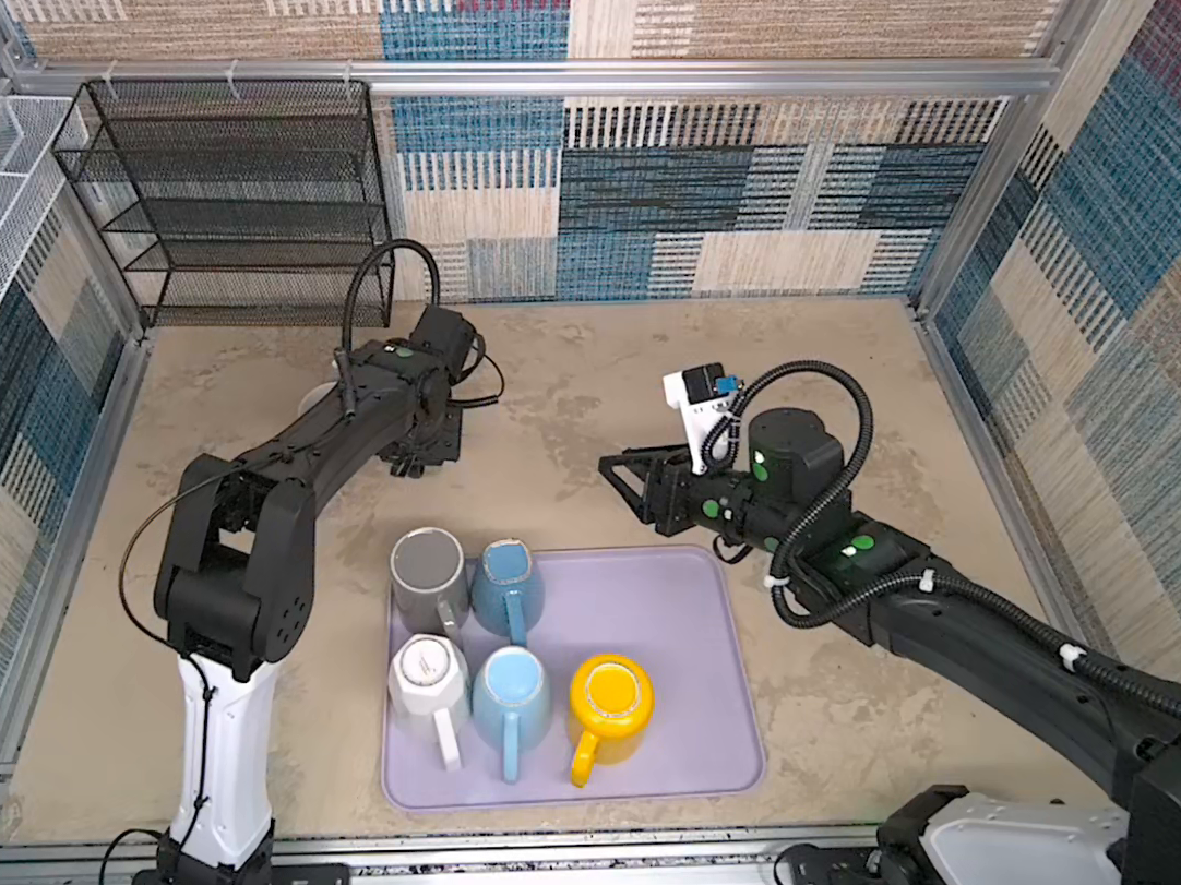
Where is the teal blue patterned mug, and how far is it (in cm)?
(507, 594), 84.8 cm
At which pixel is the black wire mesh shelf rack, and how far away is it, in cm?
(222, 202), 112.2 cm
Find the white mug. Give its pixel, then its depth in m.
(428, 686), 0.769 m
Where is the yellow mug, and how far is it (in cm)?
(613, 697), 77.1 cm
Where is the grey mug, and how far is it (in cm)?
(427, 567), 84.6 cm
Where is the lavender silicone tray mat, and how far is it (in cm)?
(636, 682), 78.2 cm
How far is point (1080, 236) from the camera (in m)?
0.943
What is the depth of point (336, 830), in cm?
80.5
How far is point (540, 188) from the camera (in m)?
1.121
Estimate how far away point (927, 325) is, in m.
1.259
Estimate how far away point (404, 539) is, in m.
0.861
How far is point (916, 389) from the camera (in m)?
1.147
